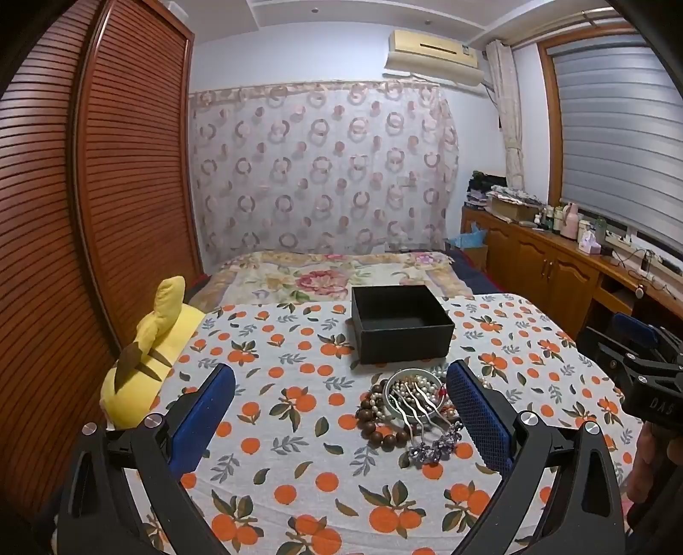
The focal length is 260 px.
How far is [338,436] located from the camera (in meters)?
0.24

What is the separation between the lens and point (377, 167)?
201.5 cm

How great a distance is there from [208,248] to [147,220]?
1.45 m

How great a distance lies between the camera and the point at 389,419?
262 millimetres

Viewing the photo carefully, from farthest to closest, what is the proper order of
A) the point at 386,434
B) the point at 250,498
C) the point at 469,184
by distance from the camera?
the point at 469,184
the point at 386,434
the point at 250,498

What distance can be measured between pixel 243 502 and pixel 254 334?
277mm

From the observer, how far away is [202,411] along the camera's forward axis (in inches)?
2.98

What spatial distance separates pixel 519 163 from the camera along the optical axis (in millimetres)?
1663

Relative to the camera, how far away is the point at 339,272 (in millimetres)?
1372

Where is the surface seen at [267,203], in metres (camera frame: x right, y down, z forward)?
(-0.617, -0.733, 2.052)

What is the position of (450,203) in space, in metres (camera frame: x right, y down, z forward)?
(1.023, -0.822, 2.215)

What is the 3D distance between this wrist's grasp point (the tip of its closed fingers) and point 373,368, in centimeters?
22.4

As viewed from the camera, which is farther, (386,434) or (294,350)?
(294,350)

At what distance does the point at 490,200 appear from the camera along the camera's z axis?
1.80 meters

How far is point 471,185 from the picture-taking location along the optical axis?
2072mm

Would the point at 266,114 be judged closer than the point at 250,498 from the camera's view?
No

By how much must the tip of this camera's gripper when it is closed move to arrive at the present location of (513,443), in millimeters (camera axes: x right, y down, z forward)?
(51, 10, -76)

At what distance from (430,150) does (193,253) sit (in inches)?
78.18

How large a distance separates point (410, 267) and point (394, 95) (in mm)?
1551

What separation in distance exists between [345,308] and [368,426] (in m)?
0.26

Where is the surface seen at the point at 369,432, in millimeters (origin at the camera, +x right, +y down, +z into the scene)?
(29, 146, 243)

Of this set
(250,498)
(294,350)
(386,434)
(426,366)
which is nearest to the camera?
(250,498)

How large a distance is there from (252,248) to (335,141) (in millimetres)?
1157

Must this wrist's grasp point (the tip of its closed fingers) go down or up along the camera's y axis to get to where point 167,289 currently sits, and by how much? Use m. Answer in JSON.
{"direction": "up", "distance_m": 0.037}

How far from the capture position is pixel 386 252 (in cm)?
232.5

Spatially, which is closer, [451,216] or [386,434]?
[386,434]

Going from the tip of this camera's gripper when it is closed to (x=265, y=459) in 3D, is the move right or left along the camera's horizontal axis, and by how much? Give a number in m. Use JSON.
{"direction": "left", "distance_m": 0.074}
